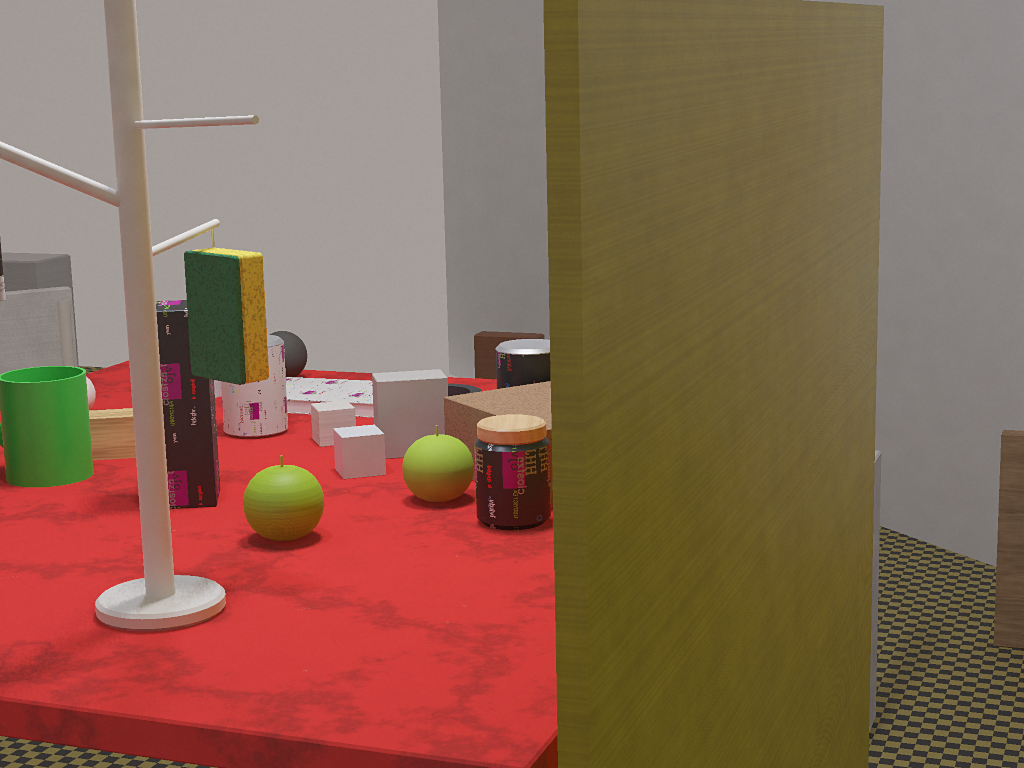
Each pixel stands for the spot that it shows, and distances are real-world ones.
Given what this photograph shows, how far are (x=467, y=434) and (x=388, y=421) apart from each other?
0.13 metres

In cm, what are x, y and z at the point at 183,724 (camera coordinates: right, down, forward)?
(-21.9, 22.7, 111.8)

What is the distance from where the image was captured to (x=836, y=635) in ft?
6.11

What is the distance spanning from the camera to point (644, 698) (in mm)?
1116

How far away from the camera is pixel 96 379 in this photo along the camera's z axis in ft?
7.49

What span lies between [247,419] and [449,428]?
28.9 cm

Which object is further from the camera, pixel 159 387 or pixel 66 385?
pixel 66 385

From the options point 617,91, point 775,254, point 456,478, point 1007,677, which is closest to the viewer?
point 617,91

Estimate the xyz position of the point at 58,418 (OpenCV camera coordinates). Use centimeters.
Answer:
(-46.5, 3.5, 172.0)

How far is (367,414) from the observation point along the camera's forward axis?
201.5 centimetres

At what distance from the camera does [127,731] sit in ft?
3.73

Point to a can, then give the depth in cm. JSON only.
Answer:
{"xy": [258, 400], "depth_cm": 190.5}

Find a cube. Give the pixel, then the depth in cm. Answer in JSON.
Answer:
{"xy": [359, 451], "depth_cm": 172.9}

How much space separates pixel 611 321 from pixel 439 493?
2.089 ft

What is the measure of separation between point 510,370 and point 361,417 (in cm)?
26.3

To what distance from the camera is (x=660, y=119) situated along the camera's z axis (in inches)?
42.66

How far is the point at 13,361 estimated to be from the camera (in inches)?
148.64

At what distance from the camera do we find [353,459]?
5.671 feet
